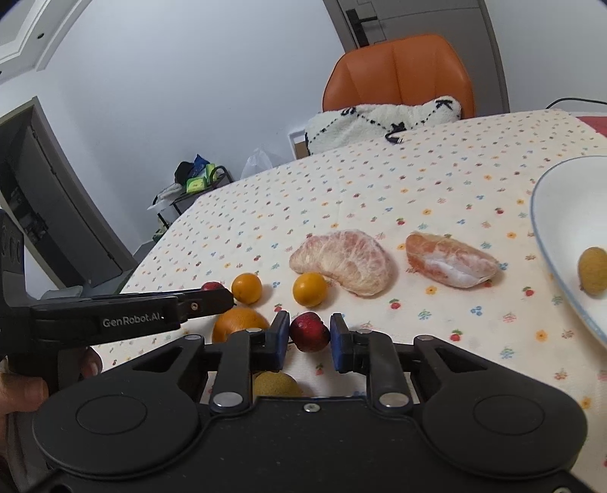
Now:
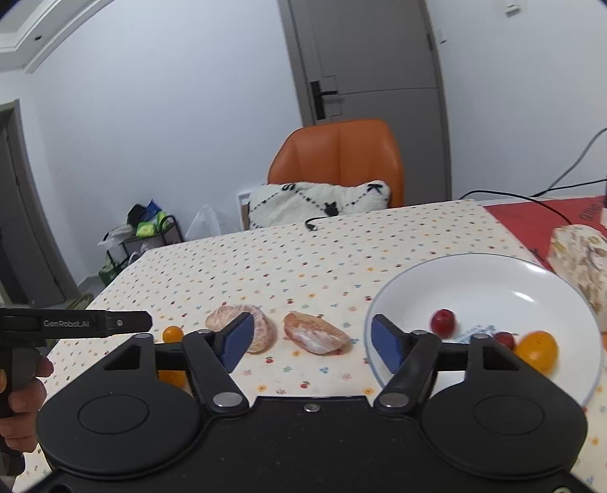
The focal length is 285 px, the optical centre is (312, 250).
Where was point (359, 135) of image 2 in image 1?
[416, 51]
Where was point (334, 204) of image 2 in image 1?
[402, 124]
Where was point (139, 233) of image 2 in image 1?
[189, 190]
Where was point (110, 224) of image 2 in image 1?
[158, 187]
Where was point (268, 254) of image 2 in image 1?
[351, 173]
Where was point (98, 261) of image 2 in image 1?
[150, 227]
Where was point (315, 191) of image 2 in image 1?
[378, 113]
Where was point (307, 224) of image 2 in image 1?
[389, 138]
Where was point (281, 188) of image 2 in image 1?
[340, 113]
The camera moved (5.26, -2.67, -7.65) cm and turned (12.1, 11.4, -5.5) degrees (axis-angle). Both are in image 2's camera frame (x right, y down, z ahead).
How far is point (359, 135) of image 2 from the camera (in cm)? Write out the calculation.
In image 1: (416, 51)
Lens distortion: too large to triangulate
Estimated depth ≈ 86.8 cm
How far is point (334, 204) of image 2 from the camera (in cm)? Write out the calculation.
In image 1: (402, 124)
Lens distortion: too large to triangulate
Estimated depth ≈ 85.0 cm
